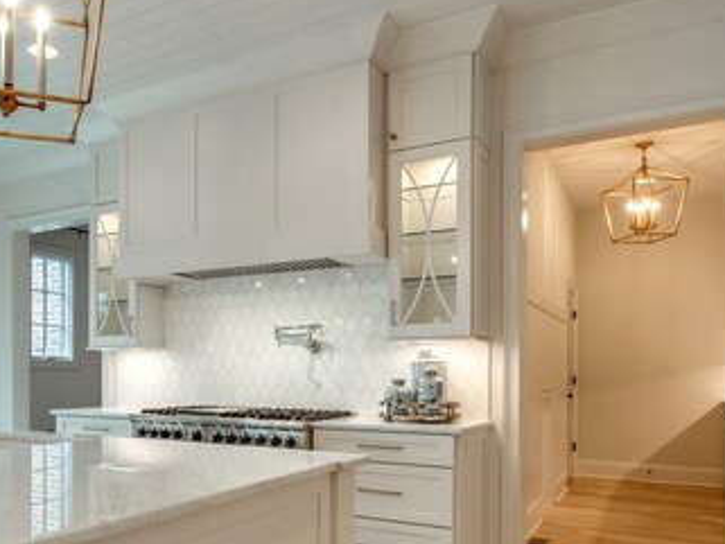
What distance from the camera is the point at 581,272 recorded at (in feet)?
25.8

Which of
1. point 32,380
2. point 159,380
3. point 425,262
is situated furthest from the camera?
point 32,380

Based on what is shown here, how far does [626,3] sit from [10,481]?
3455 mm

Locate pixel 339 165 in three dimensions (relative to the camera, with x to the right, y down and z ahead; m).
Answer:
(-0.13, -0.54, 3.80)

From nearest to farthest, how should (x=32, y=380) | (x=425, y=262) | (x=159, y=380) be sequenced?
(x=425, y=262), (x=159, y=380), (x=32, y=380)

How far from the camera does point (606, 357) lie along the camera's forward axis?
766cm

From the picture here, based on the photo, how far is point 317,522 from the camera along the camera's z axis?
1996 millimetres

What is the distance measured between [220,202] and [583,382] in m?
4.92

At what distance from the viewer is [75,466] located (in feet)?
5.89

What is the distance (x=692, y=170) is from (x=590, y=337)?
202 centimetres

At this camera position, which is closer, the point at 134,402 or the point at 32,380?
the point at 134,402

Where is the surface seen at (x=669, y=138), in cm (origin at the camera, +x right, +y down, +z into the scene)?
(213, -92, 559)

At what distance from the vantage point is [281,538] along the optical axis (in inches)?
71.7

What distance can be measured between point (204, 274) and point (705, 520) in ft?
13.2

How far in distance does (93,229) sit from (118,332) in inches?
30.8

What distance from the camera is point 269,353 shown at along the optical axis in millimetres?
4399

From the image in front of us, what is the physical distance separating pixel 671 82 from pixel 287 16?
183 centimetres

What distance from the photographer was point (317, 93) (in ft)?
12.8

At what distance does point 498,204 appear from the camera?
13.1ft

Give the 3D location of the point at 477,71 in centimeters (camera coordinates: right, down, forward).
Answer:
(55, -99, 379)

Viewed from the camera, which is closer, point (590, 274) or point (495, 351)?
point (495, 351)

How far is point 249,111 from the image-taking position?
160 inches

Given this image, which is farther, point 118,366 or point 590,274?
point 590,274
